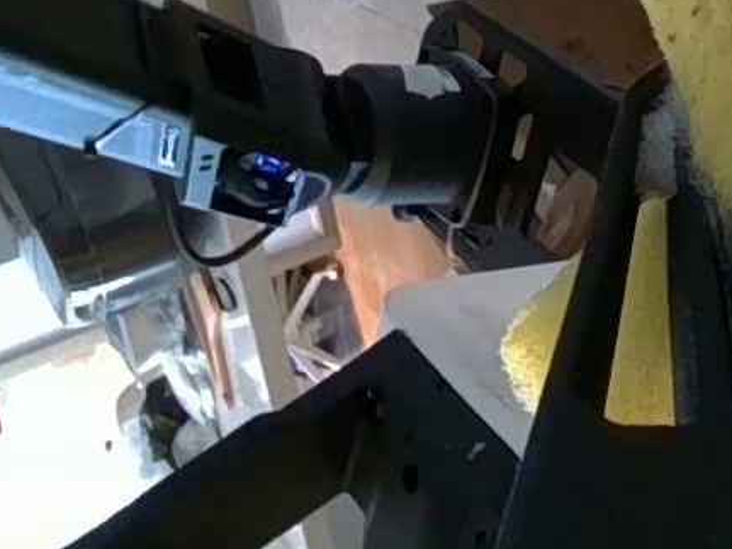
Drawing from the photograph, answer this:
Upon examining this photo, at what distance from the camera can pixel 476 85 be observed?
2.200 feet

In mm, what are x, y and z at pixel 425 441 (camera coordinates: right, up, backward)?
(18, -46, -321)

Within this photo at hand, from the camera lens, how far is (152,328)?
6.138ft

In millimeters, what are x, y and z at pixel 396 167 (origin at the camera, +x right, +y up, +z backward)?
(19, 62, -639)

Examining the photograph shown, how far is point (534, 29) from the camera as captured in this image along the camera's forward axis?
690mm

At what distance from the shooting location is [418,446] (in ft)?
1.06

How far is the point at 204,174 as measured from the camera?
0.56 m

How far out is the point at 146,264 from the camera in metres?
1.45

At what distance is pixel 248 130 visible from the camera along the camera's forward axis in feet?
1.82

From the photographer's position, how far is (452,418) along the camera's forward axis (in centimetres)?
31.9

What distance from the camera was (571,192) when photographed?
0.64 meters
